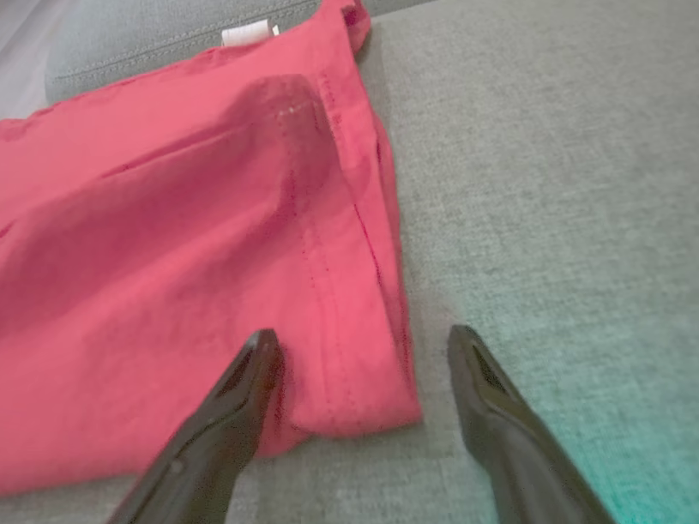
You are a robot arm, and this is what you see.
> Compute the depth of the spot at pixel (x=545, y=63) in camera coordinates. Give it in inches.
About 6.2 inches.
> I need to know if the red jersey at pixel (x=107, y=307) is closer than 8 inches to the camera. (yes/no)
Yes.
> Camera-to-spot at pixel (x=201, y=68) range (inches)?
About 9.2 inches.
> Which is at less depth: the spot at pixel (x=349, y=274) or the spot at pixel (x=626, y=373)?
The spot at pixel (x=626, y=373).
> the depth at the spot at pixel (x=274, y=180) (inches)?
About 4.6 inches.
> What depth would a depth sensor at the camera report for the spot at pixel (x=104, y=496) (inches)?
About 3.7 inches.
